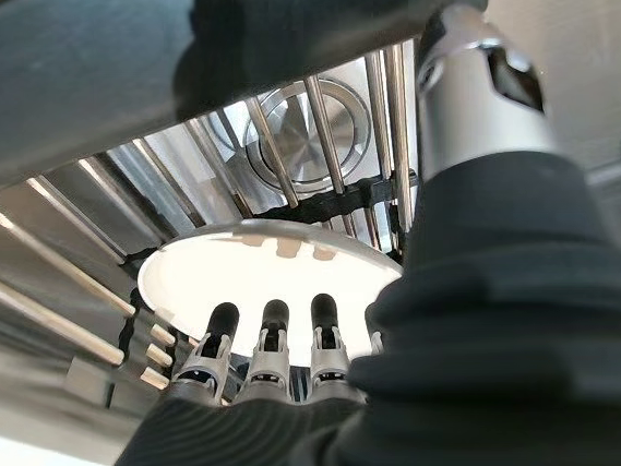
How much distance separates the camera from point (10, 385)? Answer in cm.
Approx. 18.8 centimeters.
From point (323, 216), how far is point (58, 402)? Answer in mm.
Approx. 212 millimeters.
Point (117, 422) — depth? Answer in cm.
Approx. 25.1 centimeters.
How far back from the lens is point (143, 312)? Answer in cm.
Approx. 24.7 centimeters.
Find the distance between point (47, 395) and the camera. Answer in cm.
Approx. 20.6 centimeters.
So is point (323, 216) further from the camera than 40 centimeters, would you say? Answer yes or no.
No.
